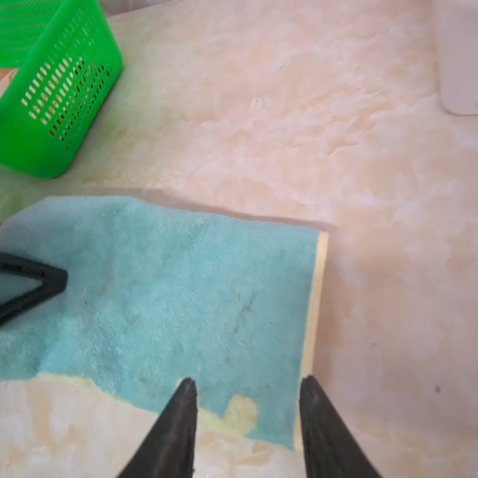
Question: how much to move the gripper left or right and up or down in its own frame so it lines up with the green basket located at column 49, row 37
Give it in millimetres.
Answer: Left: 179 millimetres; up: 134 millimetres.

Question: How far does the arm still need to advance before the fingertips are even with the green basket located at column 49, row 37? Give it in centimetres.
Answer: 24.3 centimetres.

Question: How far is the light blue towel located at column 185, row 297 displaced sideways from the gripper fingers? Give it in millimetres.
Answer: Left: 43 millimetres.

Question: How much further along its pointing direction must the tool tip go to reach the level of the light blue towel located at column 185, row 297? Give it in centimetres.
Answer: 9.8 centimetres.

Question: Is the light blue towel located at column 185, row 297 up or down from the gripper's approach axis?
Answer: Down.

